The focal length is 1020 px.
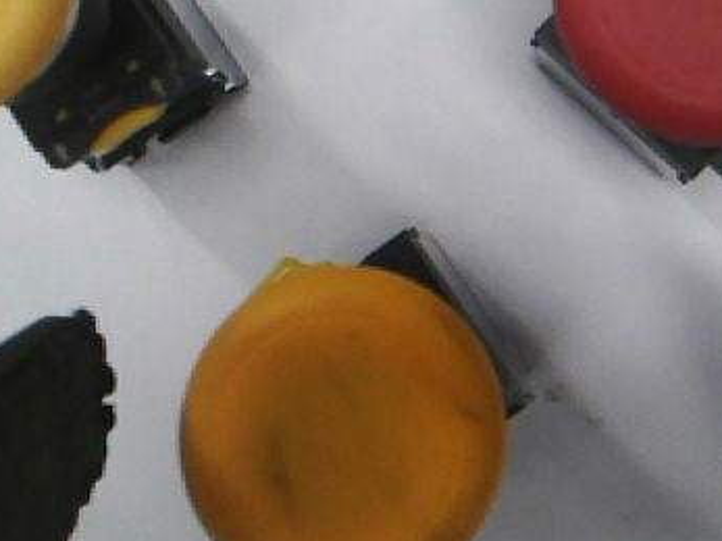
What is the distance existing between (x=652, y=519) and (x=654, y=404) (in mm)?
20

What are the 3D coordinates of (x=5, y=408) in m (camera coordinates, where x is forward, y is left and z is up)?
(0.090, 0.029, -0.011)

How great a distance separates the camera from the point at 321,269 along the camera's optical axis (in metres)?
0.125

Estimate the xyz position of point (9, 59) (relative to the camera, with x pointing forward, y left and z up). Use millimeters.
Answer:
(126, 42, 26)

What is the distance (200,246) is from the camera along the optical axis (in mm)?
200

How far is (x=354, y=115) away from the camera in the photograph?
0.634ft

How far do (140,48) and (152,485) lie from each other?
8.6 cm

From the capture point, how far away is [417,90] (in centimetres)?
19.1

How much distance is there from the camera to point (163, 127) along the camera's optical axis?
0.593 feet

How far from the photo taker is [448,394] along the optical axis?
4.64 inches

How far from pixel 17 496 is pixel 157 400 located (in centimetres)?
11.0

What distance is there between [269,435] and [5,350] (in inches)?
1.36

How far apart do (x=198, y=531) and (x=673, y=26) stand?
5.31 inches

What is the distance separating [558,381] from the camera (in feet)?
0.617

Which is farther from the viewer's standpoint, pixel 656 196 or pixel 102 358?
pixel 656 196

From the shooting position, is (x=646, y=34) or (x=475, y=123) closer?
(x=646, y=34)

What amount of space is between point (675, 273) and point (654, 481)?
0.037 meters

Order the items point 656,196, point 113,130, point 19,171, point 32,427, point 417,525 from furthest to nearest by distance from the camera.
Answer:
point 19,171
point 656,196
point 113,130
point 417,525
point 32,427

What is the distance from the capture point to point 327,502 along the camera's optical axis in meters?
0.120

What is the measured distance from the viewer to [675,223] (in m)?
0.183

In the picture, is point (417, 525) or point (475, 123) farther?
point (475, 123)

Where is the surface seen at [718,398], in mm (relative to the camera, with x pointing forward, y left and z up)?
(183, -64, -23)

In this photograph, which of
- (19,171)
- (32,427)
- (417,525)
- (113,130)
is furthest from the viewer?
(19,171)
